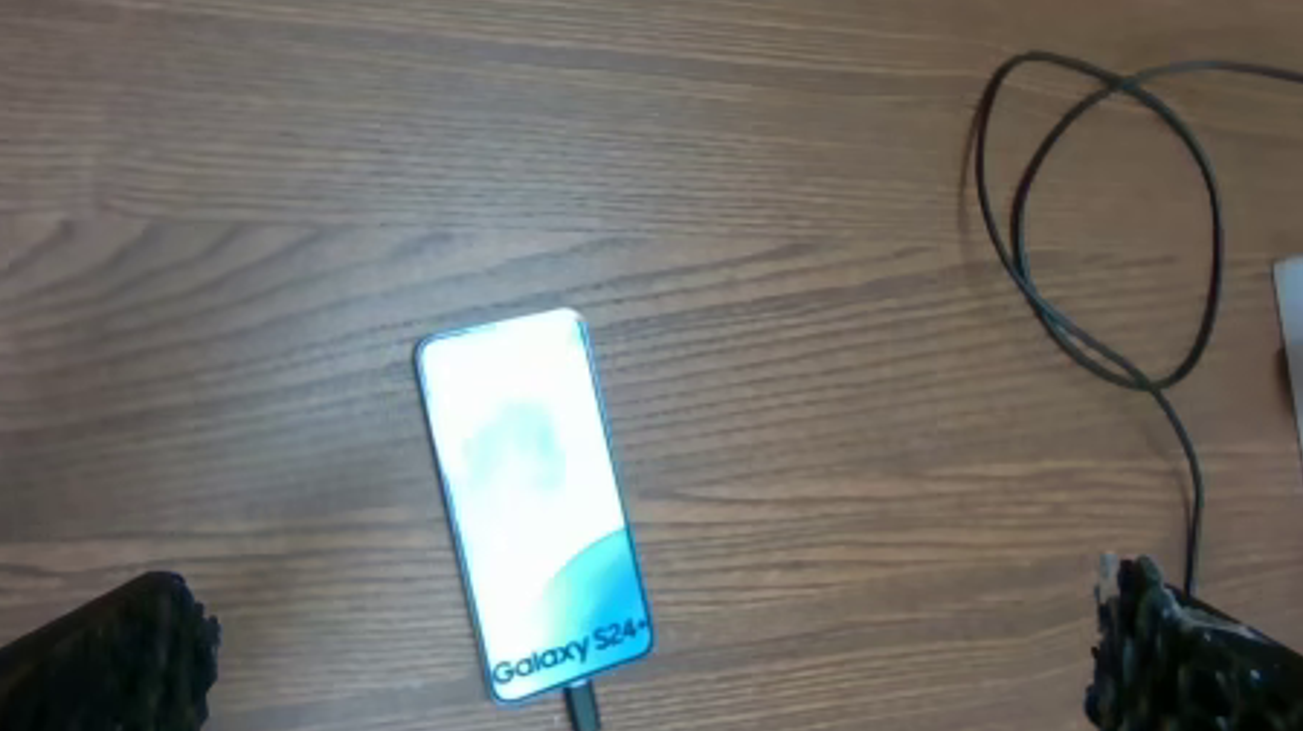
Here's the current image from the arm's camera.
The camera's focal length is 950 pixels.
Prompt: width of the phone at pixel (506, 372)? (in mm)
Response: Maybe 74 mm.

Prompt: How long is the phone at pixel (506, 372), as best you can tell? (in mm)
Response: Roughly 157 mm.

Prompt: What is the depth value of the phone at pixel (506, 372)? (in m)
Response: About 0.412 m from the camera.

